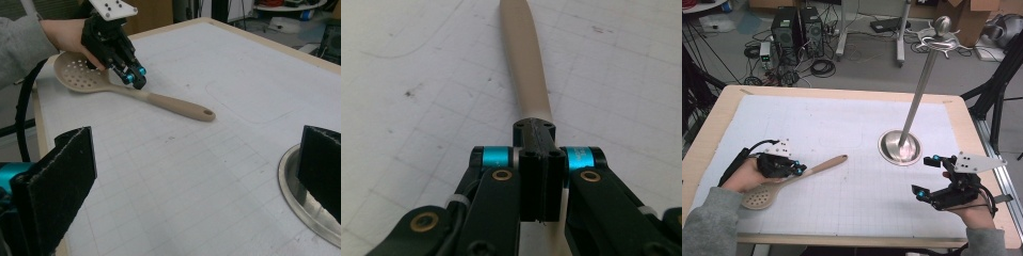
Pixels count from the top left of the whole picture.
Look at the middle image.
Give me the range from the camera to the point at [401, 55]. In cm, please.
Approx. 16.1 centimetres.
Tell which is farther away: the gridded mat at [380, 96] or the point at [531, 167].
The gridded mat at [380, 96].
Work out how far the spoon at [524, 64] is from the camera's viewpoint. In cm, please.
Approx. 14.4 centimetres.
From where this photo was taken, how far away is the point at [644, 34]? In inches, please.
Approx. 7.0 inches.
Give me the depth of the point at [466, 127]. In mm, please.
Approx. 136 millimetres.
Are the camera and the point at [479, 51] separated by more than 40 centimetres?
No.
